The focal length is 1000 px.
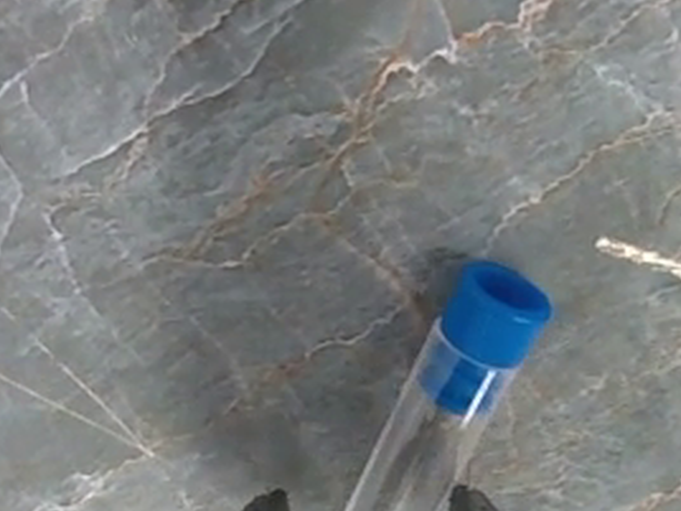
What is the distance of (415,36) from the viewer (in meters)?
0.124

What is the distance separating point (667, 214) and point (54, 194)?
3.19 inches

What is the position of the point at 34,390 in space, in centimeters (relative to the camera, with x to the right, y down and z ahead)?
(-4.6, 2.0, 14.9)

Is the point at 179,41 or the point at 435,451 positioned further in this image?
the point at 435,451

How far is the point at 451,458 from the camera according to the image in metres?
0.149

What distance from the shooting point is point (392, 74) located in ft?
0.414

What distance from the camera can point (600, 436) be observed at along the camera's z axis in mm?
148

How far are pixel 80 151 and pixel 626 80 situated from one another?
7.0cm

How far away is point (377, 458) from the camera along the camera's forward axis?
15.1 cm

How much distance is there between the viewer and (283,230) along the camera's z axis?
136 mm

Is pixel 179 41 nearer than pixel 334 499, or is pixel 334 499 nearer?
pixel 179 41

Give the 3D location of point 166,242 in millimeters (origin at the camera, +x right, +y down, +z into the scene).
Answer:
(-24, -1, 137)

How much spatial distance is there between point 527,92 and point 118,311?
63 mm

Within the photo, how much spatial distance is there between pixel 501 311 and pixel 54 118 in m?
0.062

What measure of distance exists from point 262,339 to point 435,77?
4.4 cm

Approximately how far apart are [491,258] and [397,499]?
0.043 meters

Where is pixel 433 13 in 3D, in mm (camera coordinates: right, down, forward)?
(11, -28, 123)

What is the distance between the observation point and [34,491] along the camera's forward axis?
0.515ft

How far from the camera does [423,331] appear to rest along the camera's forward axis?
14.1 cm

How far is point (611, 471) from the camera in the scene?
0.150 m

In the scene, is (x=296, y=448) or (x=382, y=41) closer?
(x=382, y=41)
